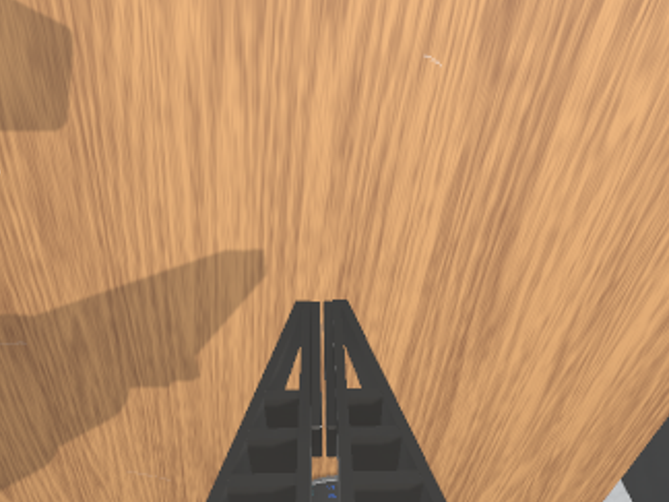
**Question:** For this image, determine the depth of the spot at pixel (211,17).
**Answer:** 12.6 centimetres.

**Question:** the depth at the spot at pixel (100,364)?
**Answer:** 20.1 centimetres.

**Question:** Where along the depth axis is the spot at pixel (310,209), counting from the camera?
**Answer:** 16.1 centimetres.

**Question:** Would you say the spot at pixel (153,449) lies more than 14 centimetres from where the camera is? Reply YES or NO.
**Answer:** YES.

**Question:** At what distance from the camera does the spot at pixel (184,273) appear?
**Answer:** 17.5 centimetres.

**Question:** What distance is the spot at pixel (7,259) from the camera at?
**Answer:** 16.8 centimetres.

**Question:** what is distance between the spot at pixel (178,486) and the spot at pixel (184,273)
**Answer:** 14.0 centimetres.

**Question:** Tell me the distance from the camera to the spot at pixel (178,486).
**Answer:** 25.5 centimetres.

